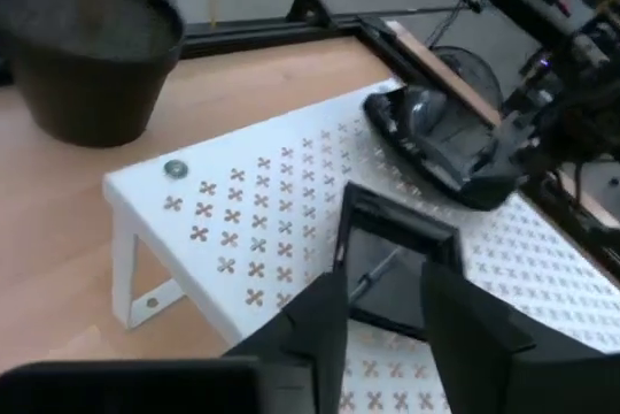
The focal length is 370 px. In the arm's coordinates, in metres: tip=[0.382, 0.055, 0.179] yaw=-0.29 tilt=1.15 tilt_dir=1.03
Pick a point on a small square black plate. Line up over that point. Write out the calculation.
Small square black plate: pixel (395, 259)
Going straight down, the gripper lands: below the image
Offset right in the image: about 0.027 m
Offset up in the image: about 0.032 m
Image right, in the arm's axes = (cos(yaw), sin(yaw)) = (cos(-0.29), sin(-0.29)) = (0.958, -0.286)
Image up, in the arm's axes = (-sin(yaw), cos(yaw)) = (0.286, 0.958)
Move = offset right * image right + offset up * image up = 0.027 * (0.958, -0.286) + 0.032 * (0.286, 0.958) = (0.035, 0.023) m
New position = tip + move = (0.382, 0.055) + (0.035, 0.023) = (0.417, 0.078) m
Distance to move = sqrt(0.035^2 + 0.023^2) = 0.042 m
Lined up to begin with (within 0.02 m)? 0.042 >= 0.02, so no
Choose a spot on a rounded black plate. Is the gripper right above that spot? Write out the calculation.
Rounded black plate: pixel (435, 138)
Going straight down, the gripper lands: below the image
Offset right in the image: about 0.056 m
Offset up in the image: about 0.119 m
Image right, in the arm's axes = (cos(yaw), sin(yaw)) = (cos(-0.29), sin(-0.29)) = (0.958, -0.286)
Image up, in the arm's axes = (-sin(yaw), cos(yaw)) = (0.286, 0.958)
Move = offset right * image right + offset up * image up = 0.056 * (0.958, -0.286) + 0.119 * (0.286, 0.958) = (0.088, 0.098) m
New position = tip + move = (0.382, 0.055) + (0.088, 0.098) = (0.470, 0.153) m
Distance to move = sqrt(0.088^2 + 0.098^2) = 0.132 m
Lined up (within 0.02 m)? 0.132 >= 0.02, so no
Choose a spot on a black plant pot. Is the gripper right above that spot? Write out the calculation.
Black plant pot: pixel (85, 69)
Going straight down, the gripper lands: below the image
Offset right in the image: about -0.142 m
Offset up in the image: about 0.153 m
Image right, in the arm's axes = (cos(yaw), sin(yaw)) = (cos(-0.29), sin(-0.29)) = (0.958, -0.286)
Image up, in the arm's axes = (-sin(yaw), cos(yaw)) = (0.286, 0.958)
Move = offset right * image right + offset up * image up = -0.142 * (0.958, -0.286) + 0.153 * (0.286, 0.958) = (-0.092, 0.187) m
New position = tip + move = (0.382, 0.055) + (-0.092, 0.187) = (0.290, 0.242) m
Distance to move = sqrt((-0.092)^2 + 0.187^2) = 0.208 m
Lined up (within 0.02 m)? 0.208 >= 0.02, so no
